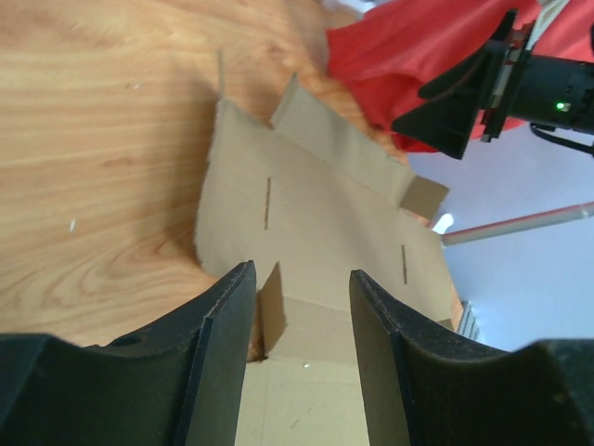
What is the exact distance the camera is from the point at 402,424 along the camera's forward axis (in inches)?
2.72

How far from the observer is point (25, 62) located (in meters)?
0.22

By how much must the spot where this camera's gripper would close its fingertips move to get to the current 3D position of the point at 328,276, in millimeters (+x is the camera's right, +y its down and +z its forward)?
(30, 39, 271)

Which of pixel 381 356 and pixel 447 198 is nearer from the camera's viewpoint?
pixel 381 356

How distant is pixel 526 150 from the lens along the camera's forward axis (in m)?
0.71

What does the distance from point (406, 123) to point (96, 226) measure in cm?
28.9

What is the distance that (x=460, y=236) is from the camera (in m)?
0.64

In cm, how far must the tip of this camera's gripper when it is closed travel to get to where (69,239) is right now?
15.5

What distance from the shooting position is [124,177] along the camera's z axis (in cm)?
25.4

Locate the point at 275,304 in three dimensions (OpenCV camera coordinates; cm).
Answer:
(-2.4, 6.7, 31.3)

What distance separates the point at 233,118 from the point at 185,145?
0.08 metres

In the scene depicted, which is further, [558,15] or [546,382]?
[558,15]

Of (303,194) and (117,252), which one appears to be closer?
(117,252)

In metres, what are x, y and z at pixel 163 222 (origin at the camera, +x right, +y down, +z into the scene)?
(-0.103, -0.003, 0.269)

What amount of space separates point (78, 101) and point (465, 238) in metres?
0.60

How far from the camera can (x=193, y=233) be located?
28.9 cm

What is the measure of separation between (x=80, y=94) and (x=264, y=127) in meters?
0.19

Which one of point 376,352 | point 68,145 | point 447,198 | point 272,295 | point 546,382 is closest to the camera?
point 546,382

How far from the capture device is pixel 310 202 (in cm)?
43.4

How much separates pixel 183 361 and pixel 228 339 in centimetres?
3.7

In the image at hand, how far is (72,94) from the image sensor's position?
24.0 centimetres

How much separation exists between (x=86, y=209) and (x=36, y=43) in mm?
112

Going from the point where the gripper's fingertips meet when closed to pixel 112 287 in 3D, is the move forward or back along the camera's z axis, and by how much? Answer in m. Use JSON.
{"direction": "forward", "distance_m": 0.078}

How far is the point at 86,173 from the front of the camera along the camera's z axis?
0.766 feet

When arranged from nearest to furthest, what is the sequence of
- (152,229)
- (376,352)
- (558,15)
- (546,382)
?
(546,382)
(376,352)
(152,229)
(558,15)

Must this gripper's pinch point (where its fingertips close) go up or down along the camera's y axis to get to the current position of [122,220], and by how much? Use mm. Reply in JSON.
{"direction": "up", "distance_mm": 22}

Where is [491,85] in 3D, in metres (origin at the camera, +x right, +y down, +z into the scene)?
(0.152, -0.114, 0.289)
